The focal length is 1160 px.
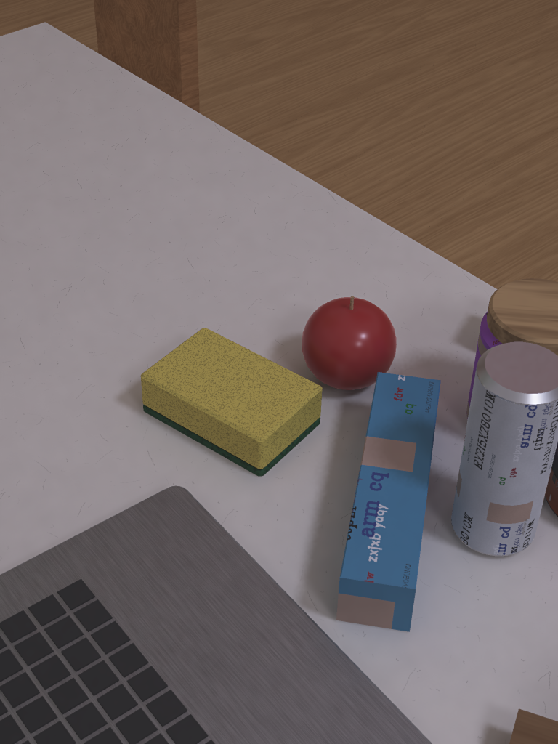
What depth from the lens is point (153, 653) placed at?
0.65m

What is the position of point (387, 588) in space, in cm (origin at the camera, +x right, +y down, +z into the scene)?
(6.1, 12.2, 65.1)

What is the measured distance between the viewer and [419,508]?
0.69 meters

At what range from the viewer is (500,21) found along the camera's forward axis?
125.03 inches

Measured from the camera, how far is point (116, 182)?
1043 millimetres

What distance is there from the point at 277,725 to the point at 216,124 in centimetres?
67.1

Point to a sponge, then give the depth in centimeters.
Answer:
[232, 400], 77.1 centimeters

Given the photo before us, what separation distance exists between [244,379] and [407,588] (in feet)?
0.67

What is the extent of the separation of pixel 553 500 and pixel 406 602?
14.0cm

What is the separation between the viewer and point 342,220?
1.00 m

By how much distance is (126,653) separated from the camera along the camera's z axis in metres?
0.64

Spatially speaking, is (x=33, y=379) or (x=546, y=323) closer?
(x=546, y=323)

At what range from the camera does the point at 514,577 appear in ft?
2.31

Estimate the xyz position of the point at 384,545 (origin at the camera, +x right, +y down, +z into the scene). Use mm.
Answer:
(61, 100, 670)

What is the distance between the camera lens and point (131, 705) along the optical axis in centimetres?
61.8

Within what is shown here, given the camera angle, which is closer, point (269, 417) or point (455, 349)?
point (269, 417)

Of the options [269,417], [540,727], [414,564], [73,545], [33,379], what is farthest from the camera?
[33,379]

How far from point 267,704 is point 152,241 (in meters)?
0.47
